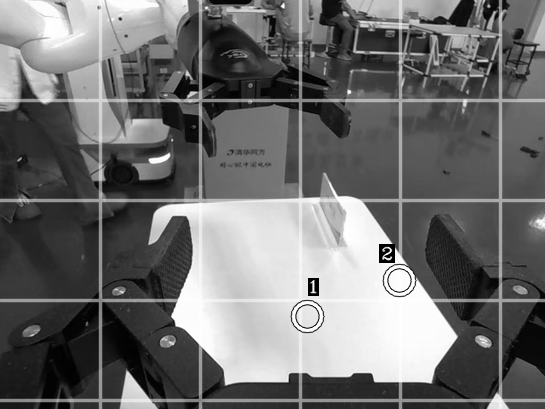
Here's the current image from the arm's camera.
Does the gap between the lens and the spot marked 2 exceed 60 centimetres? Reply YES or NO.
YES
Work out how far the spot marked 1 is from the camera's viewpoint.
About 67.7 centimetres
